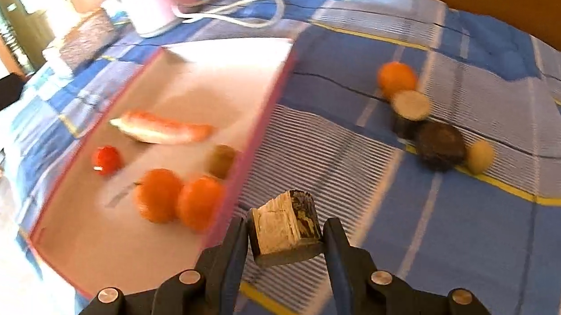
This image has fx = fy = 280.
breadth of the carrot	2.5 cm
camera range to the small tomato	22.7 cm
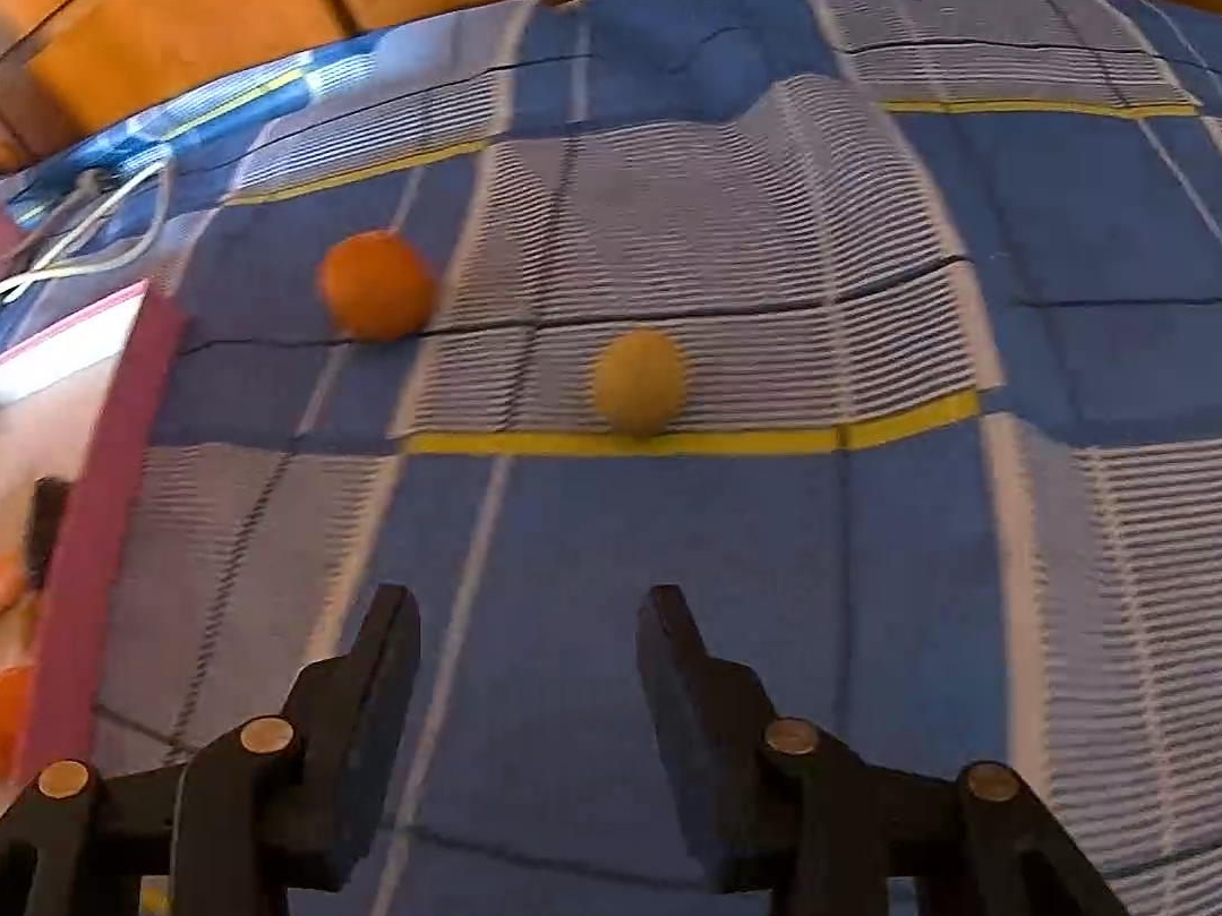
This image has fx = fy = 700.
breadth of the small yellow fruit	2.7 cm
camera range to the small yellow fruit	18.0 cm
